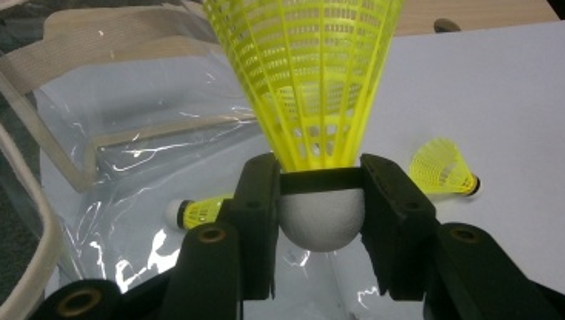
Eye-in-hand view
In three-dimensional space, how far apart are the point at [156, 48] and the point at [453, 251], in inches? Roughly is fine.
Best guess: 15 in.
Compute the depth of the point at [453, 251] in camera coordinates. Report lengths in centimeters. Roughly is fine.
7 cm, roughly.
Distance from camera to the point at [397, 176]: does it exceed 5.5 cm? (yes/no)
yes
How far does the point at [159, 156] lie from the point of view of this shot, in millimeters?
Looks like 327 mm.
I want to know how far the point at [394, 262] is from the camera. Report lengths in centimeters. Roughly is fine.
8 cm or so.
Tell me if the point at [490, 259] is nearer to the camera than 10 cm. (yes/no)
yes
